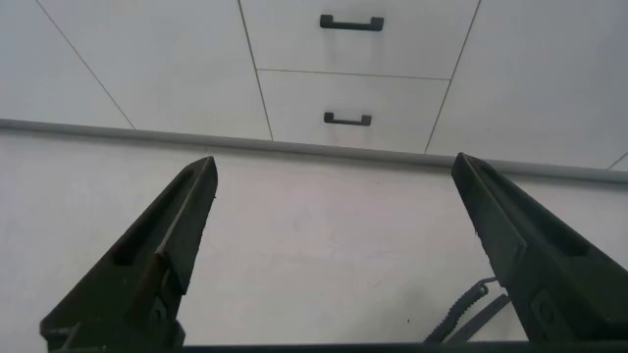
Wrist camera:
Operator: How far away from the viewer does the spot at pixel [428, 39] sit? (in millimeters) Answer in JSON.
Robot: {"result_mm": 522}
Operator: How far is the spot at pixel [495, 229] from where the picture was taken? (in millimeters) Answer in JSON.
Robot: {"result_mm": 98}
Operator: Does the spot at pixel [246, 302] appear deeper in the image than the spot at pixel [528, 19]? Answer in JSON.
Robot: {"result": true}
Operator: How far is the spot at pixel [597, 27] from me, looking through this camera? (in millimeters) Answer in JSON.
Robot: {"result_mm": 471}
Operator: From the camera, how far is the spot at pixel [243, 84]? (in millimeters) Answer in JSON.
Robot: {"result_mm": 657}
